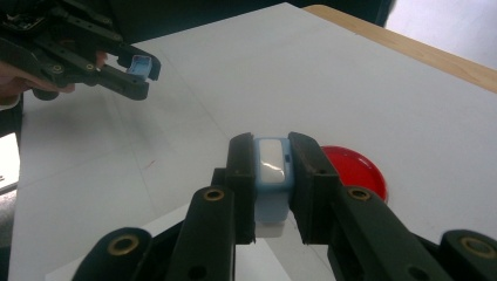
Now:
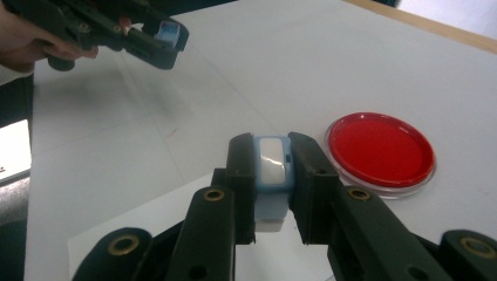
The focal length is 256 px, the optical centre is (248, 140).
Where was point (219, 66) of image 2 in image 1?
[199, 92]
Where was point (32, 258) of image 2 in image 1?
out of view
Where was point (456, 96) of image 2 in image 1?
[419, 125]
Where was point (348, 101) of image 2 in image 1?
[317, 130]
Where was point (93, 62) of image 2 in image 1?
[79, 88]
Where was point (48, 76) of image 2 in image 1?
[36, 105]
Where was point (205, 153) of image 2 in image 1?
[178, 186]
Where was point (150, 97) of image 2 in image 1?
[131, 126]
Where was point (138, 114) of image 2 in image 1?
[119, 144]
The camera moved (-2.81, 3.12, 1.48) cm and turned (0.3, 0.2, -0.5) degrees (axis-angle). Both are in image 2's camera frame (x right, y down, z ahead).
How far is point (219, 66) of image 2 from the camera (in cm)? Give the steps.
In image 1: (199, 92)
Lens distortion: small
Corrected for the turn = (199, 92) rotated by (-0.3, -0.2, 0.5) degrees = (199, 93)
Shift in y = 93 - 66 = 27 px
Pixels from centre = 93 - 140 = -47 px
Depth = (focal length * move down - pixels from centre * move ahead) / shift = (256 * 3.12 - (-47) * 1.48) / 27 = (798.72 - (-69.56)) / 27 = 868.28 / 27 = 32.2 cm
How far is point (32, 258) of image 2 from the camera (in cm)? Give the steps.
In image 1: out of view, so can't triangulate
Depth by eye ~ 16.1 cm
